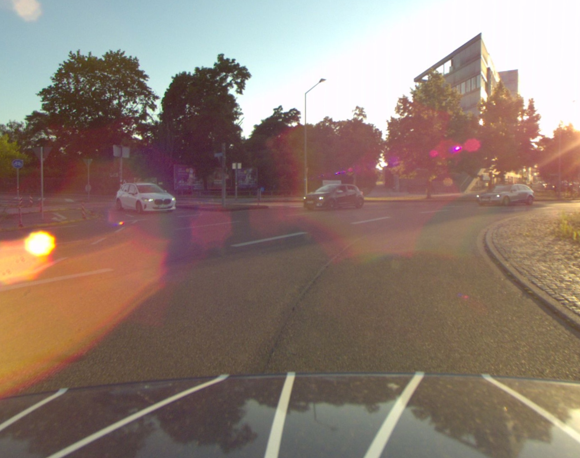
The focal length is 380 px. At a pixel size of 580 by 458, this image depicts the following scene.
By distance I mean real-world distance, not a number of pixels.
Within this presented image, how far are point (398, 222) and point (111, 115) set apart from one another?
5802 centimetres

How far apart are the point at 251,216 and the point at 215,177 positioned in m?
27.1

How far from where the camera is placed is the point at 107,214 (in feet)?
65.1

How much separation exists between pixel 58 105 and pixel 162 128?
70.4 feet

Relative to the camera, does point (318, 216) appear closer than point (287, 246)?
No

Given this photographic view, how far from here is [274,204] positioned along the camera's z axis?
91.3 feet

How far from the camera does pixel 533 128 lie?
38.3 meters

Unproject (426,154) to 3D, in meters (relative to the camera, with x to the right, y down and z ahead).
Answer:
(12.75, -7.02, 34.86)

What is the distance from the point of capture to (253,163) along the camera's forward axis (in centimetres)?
4812

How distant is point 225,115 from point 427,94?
22.4 metres

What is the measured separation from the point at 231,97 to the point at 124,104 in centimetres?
2392

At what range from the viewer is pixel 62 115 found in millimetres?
53403

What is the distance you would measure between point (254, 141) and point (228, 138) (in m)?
17.9

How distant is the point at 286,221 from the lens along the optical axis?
52.5ft

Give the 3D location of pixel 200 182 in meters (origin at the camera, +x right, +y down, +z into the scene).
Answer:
(-10.01, -5.28, 42.36)

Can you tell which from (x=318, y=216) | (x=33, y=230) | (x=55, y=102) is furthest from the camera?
(x=55, y=102)

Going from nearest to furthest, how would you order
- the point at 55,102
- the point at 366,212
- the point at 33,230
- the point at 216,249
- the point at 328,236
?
the point at 216,249 < the point at 328,236 < the point at 33,230 < the point at 366,212 < the point at 55,102

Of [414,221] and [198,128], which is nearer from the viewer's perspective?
[414,221]

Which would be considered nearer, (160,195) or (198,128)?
(160,195)

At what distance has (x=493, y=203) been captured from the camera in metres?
25.5

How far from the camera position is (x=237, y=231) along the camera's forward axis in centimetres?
1287

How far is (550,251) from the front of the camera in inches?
324

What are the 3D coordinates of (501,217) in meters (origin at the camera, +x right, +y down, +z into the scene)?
(9.04, -0.52, 16.21)
